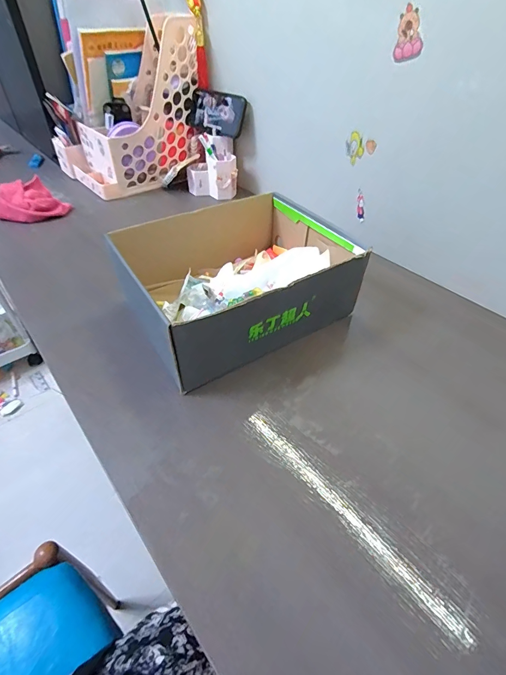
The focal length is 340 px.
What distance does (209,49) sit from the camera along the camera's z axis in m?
0.759

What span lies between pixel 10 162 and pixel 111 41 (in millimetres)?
522

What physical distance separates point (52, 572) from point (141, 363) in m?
0.395

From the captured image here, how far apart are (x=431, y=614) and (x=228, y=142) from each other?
87.1 centimetres

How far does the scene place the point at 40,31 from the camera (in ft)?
2.681

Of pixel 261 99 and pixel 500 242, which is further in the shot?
pixel 261 99

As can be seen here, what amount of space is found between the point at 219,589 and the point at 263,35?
0.839 m

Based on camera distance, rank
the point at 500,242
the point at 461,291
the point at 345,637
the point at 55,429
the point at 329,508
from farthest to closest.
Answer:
the point at 55,429
the point at 461,291
the point at 500,242
the point at 329,508
the point at 345,637

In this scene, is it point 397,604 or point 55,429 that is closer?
point 397,604

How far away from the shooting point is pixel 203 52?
77.7 cm

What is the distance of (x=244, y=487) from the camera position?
327 millimetres

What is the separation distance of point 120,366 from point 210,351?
129 mm

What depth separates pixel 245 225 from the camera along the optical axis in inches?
22.67

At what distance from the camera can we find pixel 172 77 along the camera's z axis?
29.68 inches

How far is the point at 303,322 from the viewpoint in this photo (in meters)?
0.454

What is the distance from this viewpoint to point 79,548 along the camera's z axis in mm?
1040

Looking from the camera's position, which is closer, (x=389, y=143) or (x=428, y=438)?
(x=428, y=438)

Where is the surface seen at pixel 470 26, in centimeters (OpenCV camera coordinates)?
(26.1, -37.3, 41.2)

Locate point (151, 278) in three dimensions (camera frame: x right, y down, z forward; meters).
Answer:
(-0.162, -0.094, 0.545)

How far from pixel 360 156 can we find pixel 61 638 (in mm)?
878

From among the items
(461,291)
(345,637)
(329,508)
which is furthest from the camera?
(461,291)

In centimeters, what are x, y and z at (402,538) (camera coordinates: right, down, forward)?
(13.1, 17.5, 30.0)

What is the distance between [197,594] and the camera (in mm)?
270
